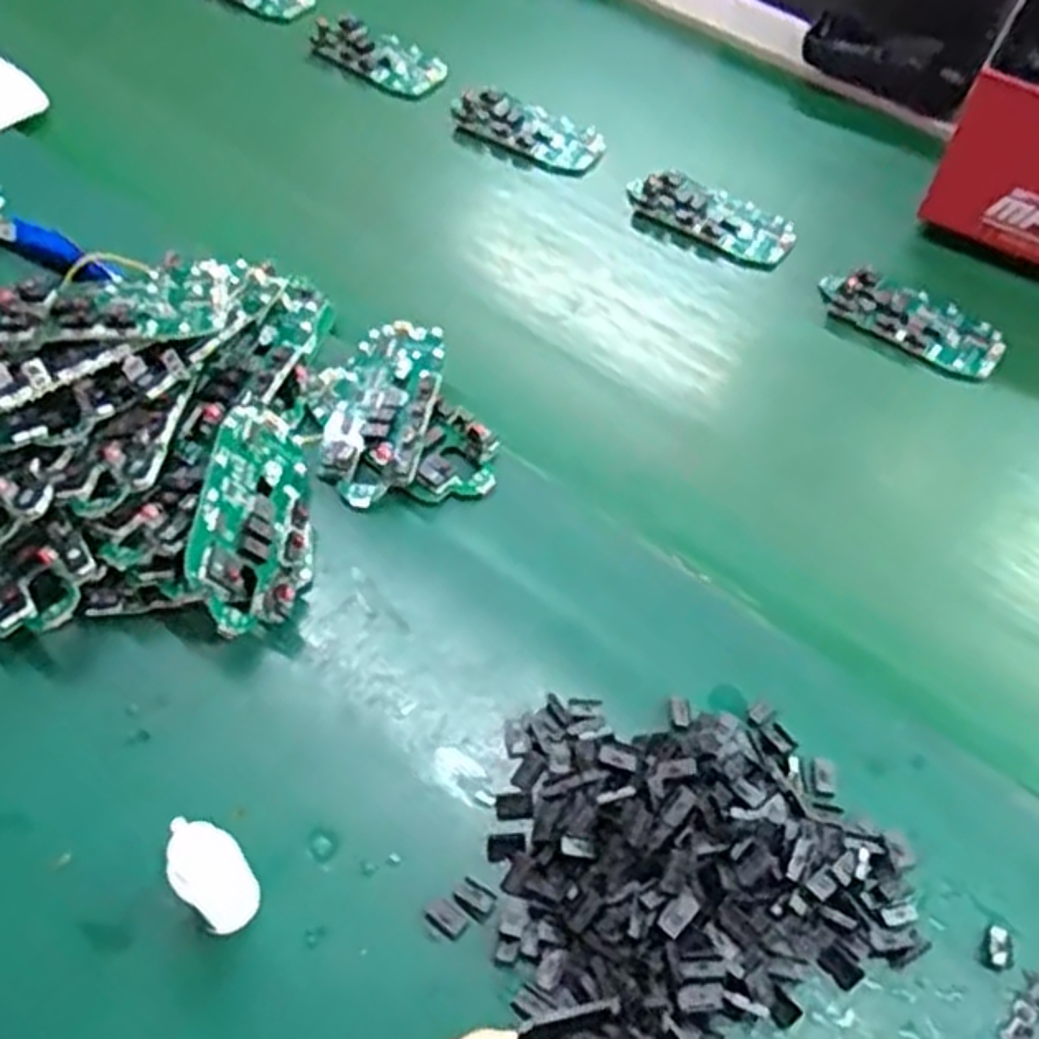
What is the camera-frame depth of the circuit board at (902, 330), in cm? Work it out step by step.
Edges: (821, 278), (997, 367)
True span across the line of sight ≈ 10.5 cm
Span in the image = √((997 − 821)² + (367 − 278)²) = 197 px
Focal length ≈ 1050 px
Distance = focal length × true span ÷ span in the image = 1050 × 10.5 ÷ 197 = 56.0 cm
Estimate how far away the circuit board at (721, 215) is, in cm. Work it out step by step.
Edges: (628, 184), (788, 254)
True span across the line of sight ≈ 10.1 cm
Span in the image = √((788 − 628)² + (254 − 184)²) = 175 px
Distance = focal length × true span ÷ span in the image = 1050 × 10.1 ÷ 175 = 60.6 cm
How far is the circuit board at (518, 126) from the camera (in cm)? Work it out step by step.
Edges: (453, 102), (599, 161)
True span across the line of sight ≈ 9.6 cm
Span in the image = √((599 − 453)² + (161 − 102)²) = 157 px
Distance = focal length × true span ÷ span in the image = 1050 × 9.6 ÷ 157 = 64.2 cm
